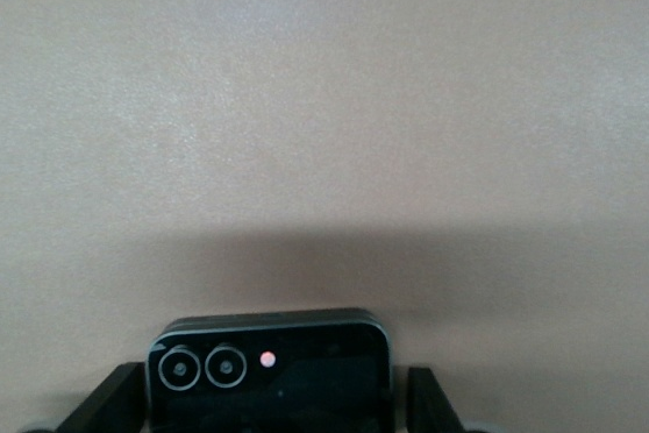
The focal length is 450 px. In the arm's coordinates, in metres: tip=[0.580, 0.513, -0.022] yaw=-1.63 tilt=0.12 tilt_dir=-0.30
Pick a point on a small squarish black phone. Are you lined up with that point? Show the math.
Small squarish black phone: pixel (273, 424)
Where the gripper would land: (280, 378)
Offset right in the picture ≈ -0.001 m
Offset up in the picture ≈ -0.002 m
Picture right, in the arm's axes = (cos(yaw), sin(yaw)) = (cos(-1.63), sin(-1.63)) = (-0.059, -0.998)
Picture up, in the arm's axes = (-sin(yaw), cos(yaw)) = (0.998, -0.059)
Move = offset right × picture right + offset up × picture up = -0.001 × (-0.059, -0.998) + (-0.002) × (0.998, -0.059) = (-0.002, 0.001) m
Target = tip + move = (0.580, 0.513) + (-0.002, 0.001) = (0.578, 0.514) m
Length of the move = √((-0.002)² + 0.001²) = 0.002 m
Lined up (within 0.02 m)? 0.002 < 0.02, so yes
